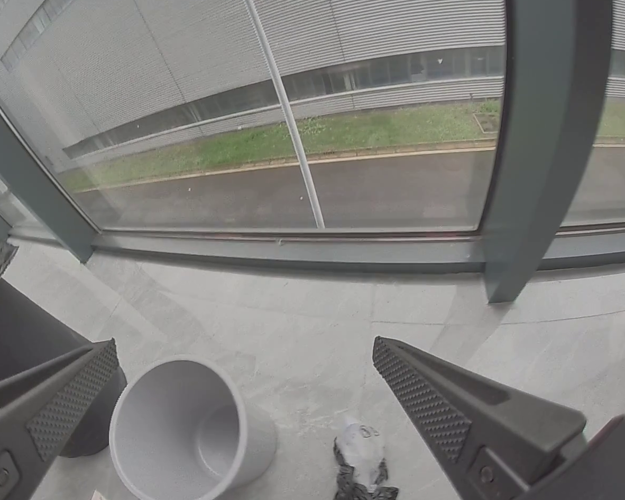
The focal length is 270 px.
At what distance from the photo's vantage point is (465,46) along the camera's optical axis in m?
0.337

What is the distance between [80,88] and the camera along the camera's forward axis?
1.379ft

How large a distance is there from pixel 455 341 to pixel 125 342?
2.723 ft

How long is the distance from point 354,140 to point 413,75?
0.159 m

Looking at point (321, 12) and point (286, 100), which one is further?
point (286, 100)

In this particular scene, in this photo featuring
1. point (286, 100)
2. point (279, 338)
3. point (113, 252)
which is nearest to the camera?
point (286, 100)

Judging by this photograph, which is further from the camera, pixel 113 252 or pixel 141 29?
pixel 113 252

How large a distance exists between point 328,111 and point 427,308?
1.471 ft

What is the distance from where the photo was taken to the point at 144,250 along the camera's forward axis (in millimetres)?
822

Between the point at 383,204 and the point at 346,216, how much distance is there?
94mm

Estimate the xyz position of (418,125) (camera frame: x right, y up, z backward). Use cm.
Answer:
(19.8, 21.3, -45.7)

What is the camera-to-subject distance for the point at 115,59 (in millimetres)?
378

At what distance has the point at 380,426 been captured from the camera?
48.2cm

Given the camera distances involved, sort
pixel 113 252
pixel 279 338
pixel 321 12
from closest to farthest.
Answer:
pixel 321 12 < pixel 279 338 < pixel 113 252

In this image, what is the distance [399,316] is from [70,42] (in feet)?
3.130

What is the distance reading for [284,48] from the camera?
374 millimetres

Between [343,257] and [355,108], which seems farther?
[343,257]

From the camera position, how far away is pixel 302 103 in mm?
454

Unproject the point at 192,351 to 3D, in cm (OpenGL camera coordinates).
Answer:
(-28.8, -26.5, -63.3)

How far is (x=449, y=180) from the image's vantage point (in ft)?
1.760

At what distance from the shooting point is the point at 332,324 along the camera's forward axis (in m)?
0.617

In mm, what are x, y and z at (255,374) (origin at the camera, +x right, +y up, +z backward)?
(-115, -278, -579)

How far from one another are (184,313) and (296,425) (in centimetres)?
41.2
